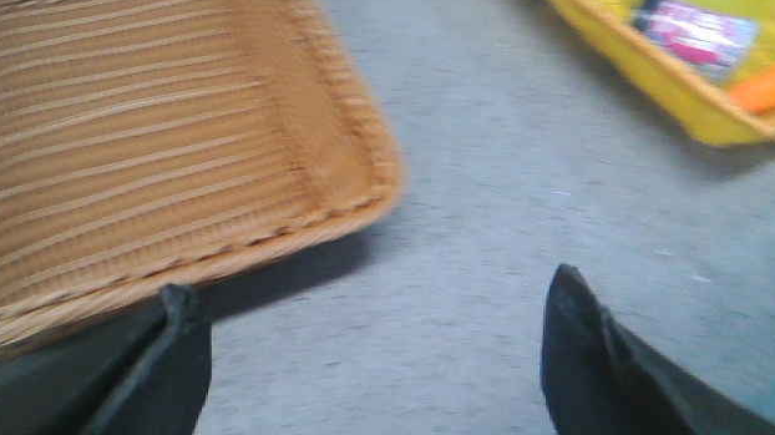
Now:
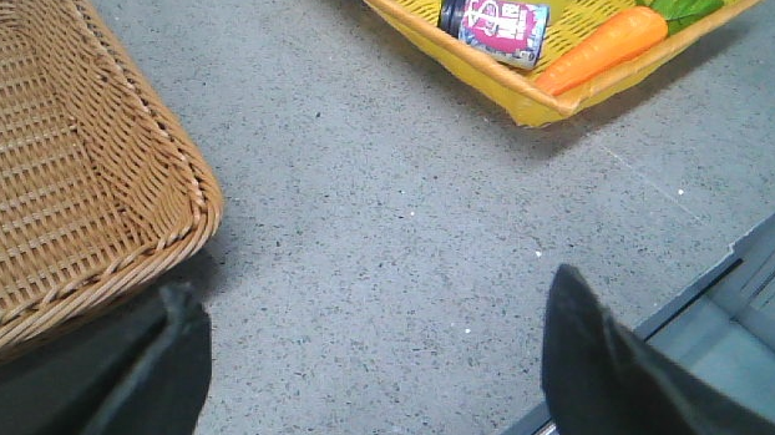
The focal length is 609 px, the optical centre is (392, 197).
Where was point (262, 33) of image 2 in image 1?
[436, 13]
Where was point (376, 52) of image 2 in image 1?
[549, 47]
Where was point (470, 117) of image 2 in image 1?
[640, 126]
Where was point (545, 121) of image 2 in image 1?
[730, 141]
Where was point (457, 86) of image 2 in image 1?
[631, 93]
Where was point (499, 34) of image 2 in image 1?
[693, 44]
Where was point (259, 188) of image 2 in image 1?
[421, 167]
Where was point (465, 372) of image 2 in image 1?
hidden
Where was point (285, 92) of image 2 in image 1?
[453, 76]
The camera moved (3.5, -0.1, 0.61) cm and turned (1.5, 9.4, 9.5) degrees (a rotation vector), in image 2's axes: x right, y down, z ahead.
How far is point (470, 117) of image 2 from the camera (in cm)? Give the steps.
In image 1: (640, 126)
Lens distortion: small
With the camera's turn undone = (640, 126) rotated by (-1.5, -9.4, -9.5) degrees = (517, 115)
Shift in x = 517 − 470 = 47 px
Pixels from centre = 517 − 392 = 125 px
Depth = (focal length × move right − pixels from centre × move ahead) ÷ shift = (609 × 3.5 − 125 × 0.61) ÷ 47 = (2131.5 − 76.25) ÷ 47 = 2055.25 ÷ 47 = 43.7 cm
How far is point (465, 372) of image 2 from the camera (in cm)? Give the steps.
In image 1: hidden, so can't triangulate
Depth by eye ≈ 31.4 cm
